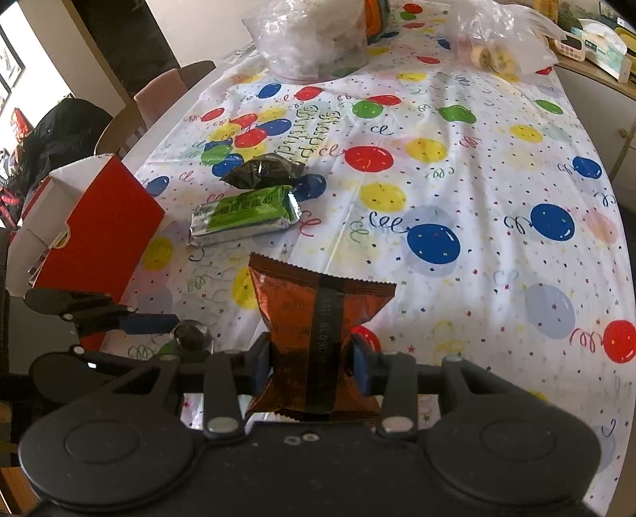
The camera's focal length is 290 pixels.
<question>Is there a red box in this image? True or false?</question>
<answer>True.</answer>
